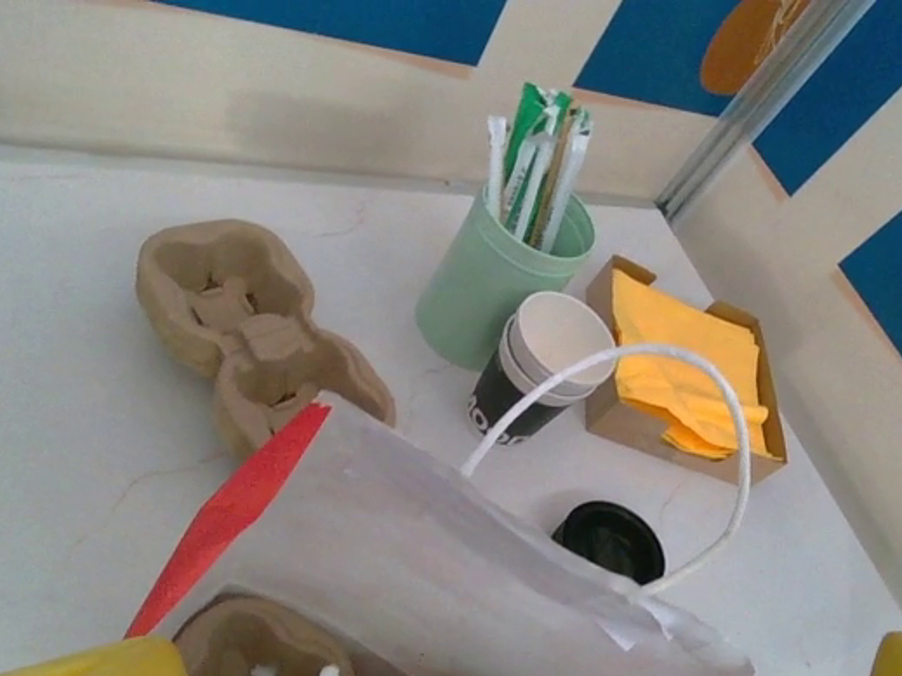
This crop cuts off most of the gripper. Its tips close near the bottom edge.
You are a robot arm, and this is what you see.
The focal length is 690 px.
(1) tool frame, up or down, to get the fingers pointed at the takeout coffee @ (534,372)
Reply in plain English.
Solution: To aim directly at the takeout coffee @ (534,372), the end effector must shift, in its own frame, down.
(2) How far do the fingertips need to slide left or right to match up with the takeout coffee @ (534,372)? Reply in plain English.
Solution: The lateral shift required before the jaws line up with the takeout coffee @ (534,372) is 1.0 cm to the right.
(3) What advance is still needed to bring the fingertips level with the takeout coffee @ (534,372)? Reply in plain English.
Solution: Along where the gripper points, the separation between its tips and the takeout coffee @ (534,372) is 40.4 cm.
